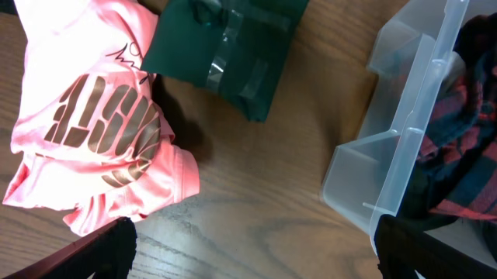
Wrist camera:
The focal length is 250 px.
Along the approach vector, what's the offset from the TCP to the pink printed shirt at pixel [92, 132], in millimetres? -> 116 millimetres.
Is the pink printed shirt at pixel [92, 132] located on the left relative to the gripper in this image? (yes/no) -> Yes.
